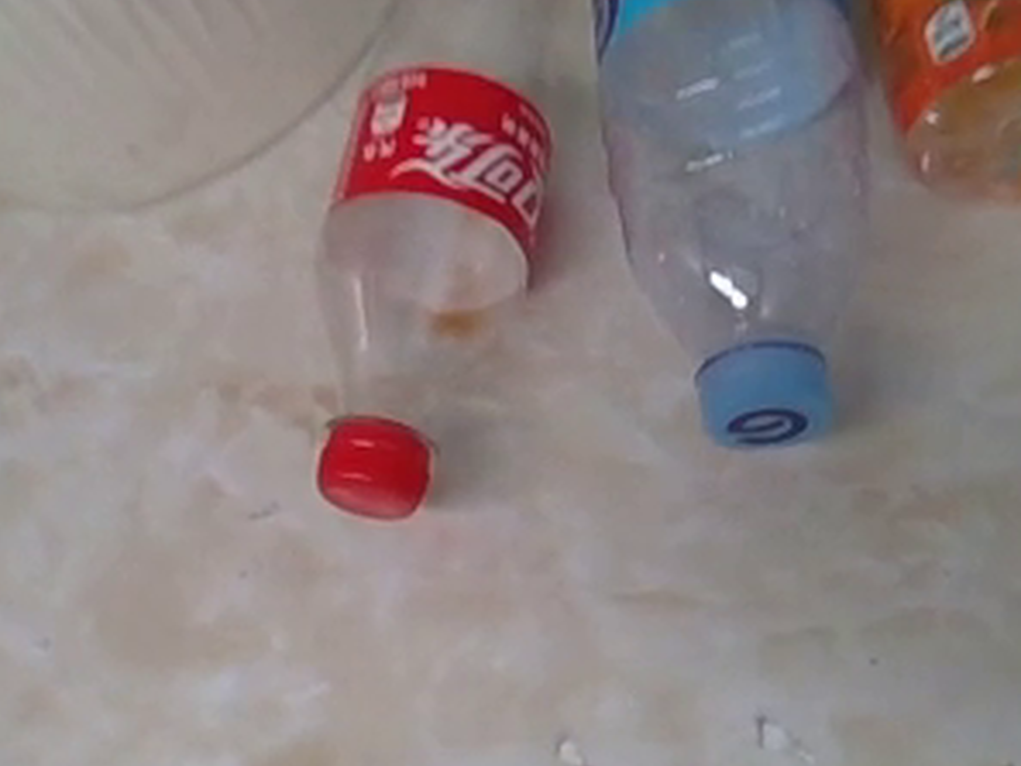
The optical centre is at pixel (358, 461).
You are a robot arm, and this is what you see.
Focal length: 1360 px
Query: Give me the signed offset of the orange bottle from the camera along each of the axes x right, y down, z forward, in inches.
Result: (6.2, -3.8, 12.6)
